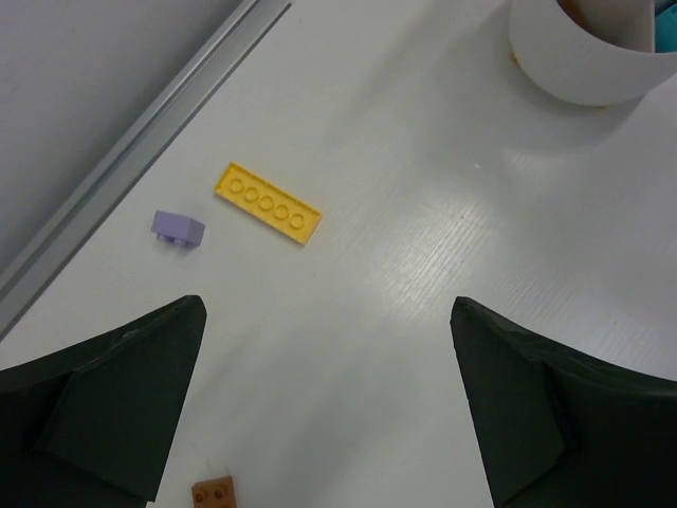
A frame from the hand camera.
Plotting raw top-origin pixel (x, y) centers on a standard y-up chart, which point sits nearer the chart's top, the brown lego located at 215,492 or the long yellow lego located at 240,187?
(A) the brown lego
(B) the long yellow lego
=> A
In a y-up frame laid over the photo, is the y component of the offset vector from the brown lego located at 215,492 toward the pale purple lego located at 175,228 positive or negative?
(A) positive
(B) negative
=> A
